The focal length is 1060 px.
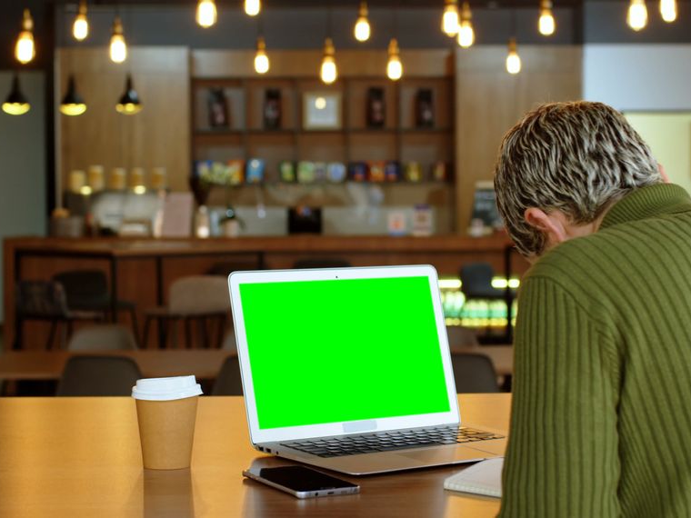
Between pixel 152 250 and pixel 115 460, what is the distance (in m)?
6.07

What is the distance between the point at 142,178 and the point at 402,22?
301 cm

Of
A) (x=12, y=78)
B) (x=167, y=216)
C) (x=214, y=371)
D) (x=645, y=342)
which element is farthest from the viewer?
(x=12, y=78)

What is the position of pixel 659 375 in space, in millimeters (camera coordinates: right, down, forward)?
(348, 129, 1164)

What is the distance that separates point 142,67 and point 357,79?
83.3 inches

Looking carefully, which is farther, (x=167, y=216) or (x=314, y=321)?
(x=167, y=216)

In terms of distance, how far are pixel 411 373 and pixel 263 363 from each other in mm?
298

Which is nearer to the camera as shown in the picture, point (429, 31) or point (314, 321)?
point (314, 321)

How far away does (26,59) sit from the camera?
6.07 metres

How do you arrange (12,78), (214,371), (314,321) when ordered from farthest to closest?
(12,78) → (214,371) → (314,321)

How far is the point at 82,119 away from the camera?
33.7 feet

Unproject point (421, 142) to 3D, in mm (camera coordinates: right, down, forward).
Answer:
(768, -1182, 10674)

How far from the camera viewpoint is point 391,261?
27.8ft

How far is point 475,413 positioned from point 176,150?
8.44m

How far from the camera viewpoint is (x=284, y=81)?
10600mm

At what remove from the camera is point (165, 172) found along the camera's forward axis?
10310 mm

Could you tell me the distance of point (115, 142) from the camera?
1032cm

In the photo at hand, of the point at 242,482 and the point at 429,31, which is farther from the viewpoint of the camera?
the point at 429,31

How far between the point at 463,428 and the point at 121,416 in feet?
2.32

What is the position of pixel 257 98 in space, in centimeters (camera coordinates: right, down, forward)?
(-88, -161, 1063)

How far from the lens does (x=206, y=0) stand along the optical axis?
4959mm

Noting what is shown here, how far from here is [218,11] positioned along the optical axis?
1058 cm

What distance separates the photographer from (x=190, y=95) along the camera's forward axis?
34.0 feet
